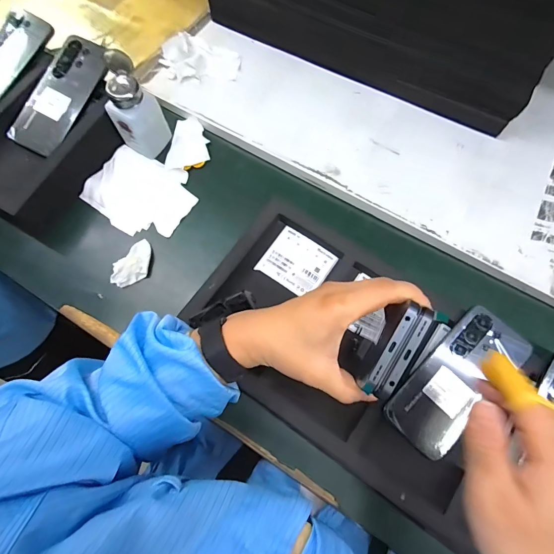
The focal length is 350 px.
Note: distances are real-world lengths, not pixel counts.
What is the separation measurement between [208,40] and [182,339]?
1.663 ft

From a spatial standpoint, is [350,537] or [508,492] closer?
[508,492]

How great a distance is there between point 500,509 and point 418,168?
41.0 cm

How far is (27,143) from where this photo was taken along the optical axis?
1.546 ft

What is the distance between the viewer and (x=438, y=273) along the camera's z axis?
46.0cm

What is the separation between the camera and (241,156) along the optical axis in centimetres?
50.3

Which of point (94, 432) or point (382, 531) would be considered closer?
point (94, 432)

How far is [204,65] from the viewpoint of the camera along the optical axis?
1.779 feet

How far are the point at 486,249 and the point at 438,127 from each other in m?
0.20

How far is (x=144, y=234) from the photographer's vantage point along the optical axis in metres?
0.48

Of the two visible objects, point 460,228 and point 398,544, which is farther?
point 460,228

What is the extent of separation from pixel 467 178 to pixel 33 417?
554 mm

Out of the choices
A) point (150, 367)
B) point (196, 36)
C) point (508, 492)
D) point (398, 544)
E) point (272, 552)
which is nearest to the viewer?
point (508, 492)

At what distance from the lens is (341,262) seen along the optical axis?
1.450ft

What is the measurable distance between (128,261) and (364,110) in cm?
40.1

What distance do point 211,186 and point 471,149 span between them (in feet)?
1.24

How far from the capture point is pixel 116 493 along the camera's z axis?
25.1cm

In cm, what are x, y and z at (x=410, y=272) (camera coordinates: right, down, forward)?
(17.9, -0.6, 46.7)

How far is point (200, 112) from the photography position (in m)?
0.52

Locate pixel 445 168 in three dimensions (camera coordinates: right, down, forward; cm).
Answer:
(23.6, -15.3, 48.9)

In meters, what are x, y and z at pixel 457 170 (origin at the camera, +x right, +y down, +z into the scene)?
(0.254, -0.150, 0.489)

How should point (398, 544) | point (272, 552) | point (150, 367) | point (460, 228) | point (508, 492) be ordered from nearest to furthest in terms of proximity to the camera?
1. point (508, 492)
2. point (272, 552)
3. point (150, 367)
4. point (398, 544)
5. point (460, 228)

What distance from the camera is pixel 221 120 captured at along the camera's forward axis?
51.5 centimetres
